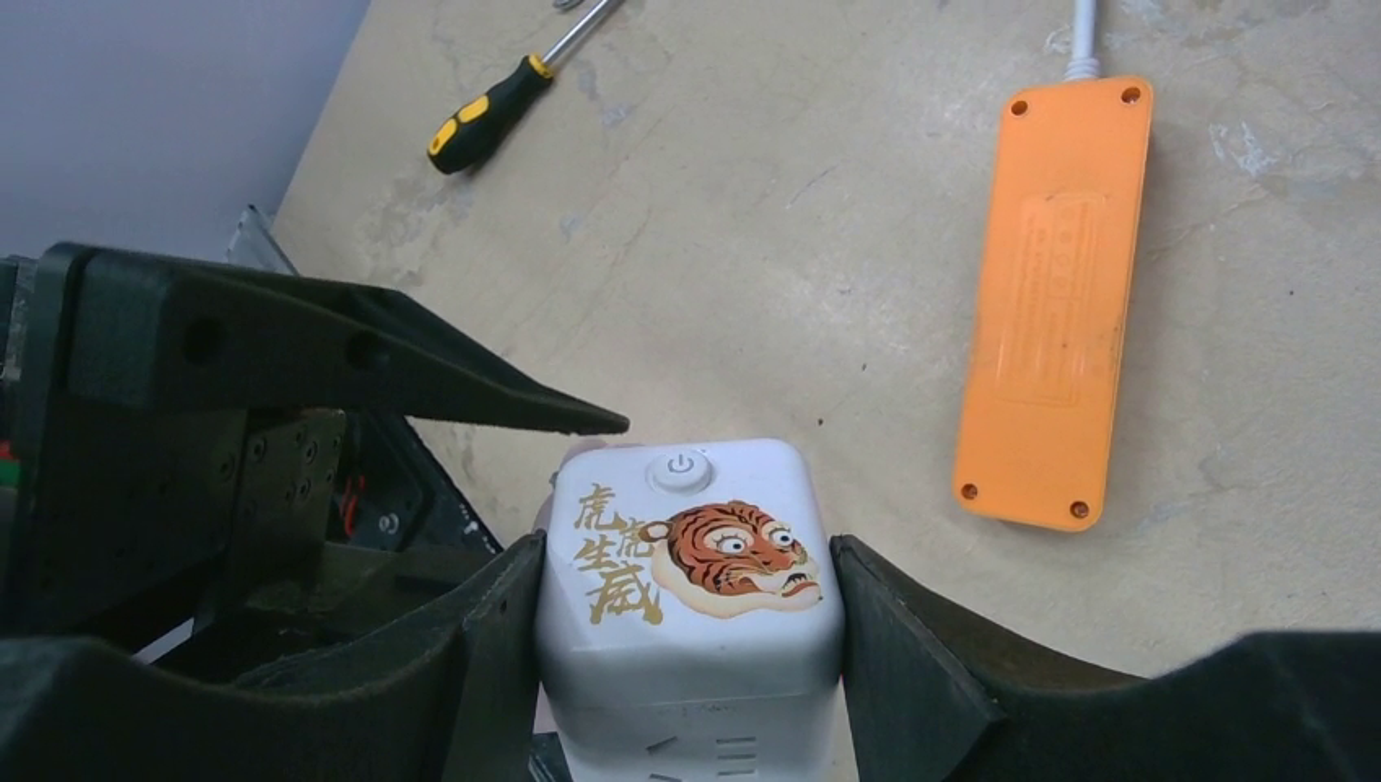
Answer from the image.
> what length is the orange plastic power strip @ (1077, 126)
About 15.8cm.
